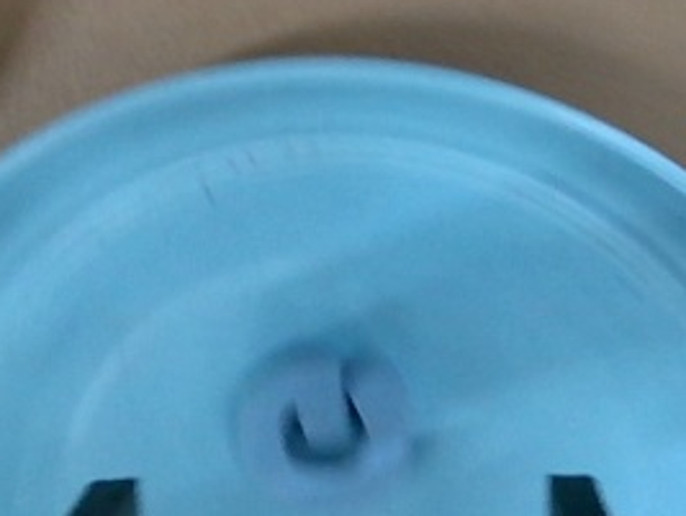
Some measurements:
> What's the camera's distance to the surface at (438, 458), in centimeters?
19.8 cm
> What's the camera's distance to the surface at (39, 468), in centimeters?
20.6 cm
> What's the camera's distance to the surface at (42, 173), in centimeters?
17.0 cm
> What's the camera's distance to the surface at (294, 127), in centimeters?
17.0 cm
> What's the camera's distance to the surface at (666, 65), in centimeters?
17.7 cm
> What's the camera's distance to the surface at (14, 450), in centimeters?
20.4 cm
